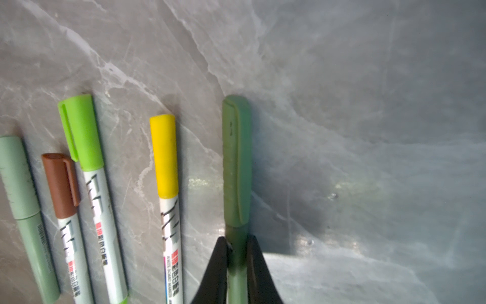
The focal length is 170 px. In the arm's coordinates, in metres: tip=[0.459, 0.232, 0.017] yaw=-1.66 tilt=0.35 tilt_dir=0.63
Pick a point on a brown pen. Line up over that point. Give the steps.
Brown pen: at (59, 169)
Spot straight below the gripper: (238, 245)
Gap right in the picture ~ -0.121 m
Gap up in the picture ~ 0.032 m
Picture right, in the arm's axes = (cos(yaw), sin(yaw)) = (cos(-1.66), sin(-1.66)) = (-0.089, -0.996)
Picture up, in the arm's axes = (-sin(yaw), cos(yaw)) = (0.996, -0.089)
Move = gap right * picture right + gap up * picture up = -0.121 * (-0.089, -0.996) + 0.032 * (0.996, -0.089) = (0.043, 0.118) m
New position = tip + move = (0.459, 0.232) + (0.043, 0.118) = (0.502, 0.350) m
Distance to move = sqrt(0.043**2 + 0.118**2) = 0.126 m
Already lined up (within 0.02 m)? 0.126 >= 0.02, so no
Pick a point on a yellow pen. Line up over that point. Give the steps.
Yellow pen: at (162, 122)
Spot straight below the gripper: (238, 245)
Gap right in the picture ~ -0.039 m
Gap up in the picture ~ 0.063 m
Picture right, in the arm's axes = (cos(yaw), sin(yaw)) = (cos(-1.66), sin(-1.66)) = (-0.089, -0.996)
Picture up, in the arm's axes = (-sin(yaw), cos(yaw)) = (0.996, -0.089)
Move = gap right * picture right + gap up * picture up = -0.039 * (-0.089, -0.996) + 0.063 * (0.996, -0.089) = (0.066, 0.033) m
New position = tip + move = (0.459, 0.232) + (0.066, 0.033) = (0.525, 0.265) m
Distance to move = sqrt(0.066**2 + 0.033**2) = 0.074 m
Already lined up (within 0.02 m)? 0.074 >= 0.02, so no
